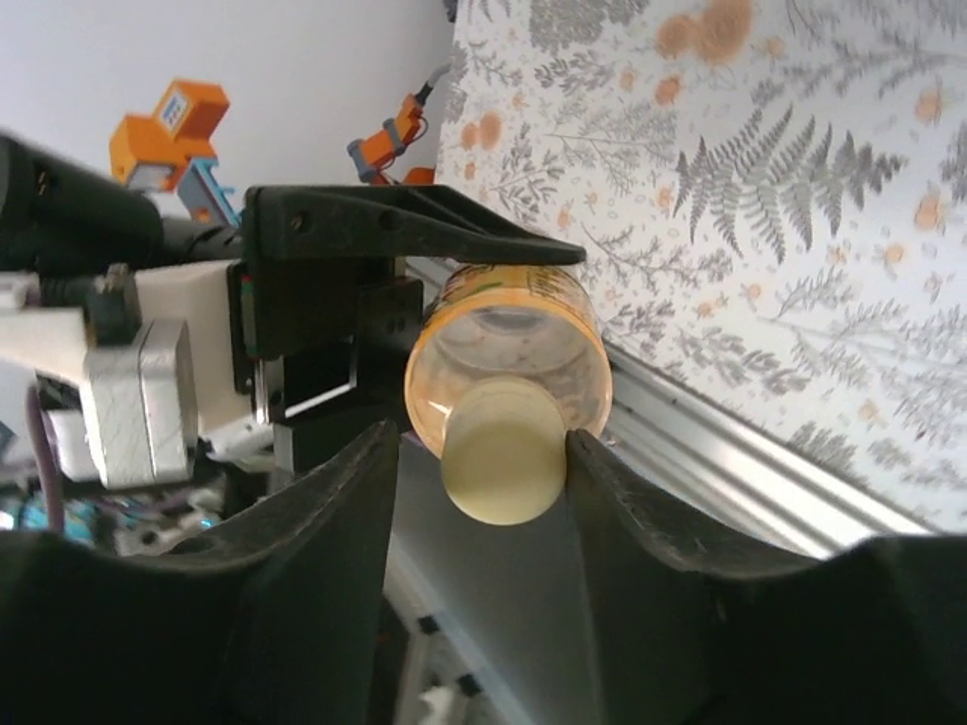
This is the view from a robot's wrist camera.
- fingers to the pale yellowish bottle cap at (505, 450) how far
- 0.015 m.
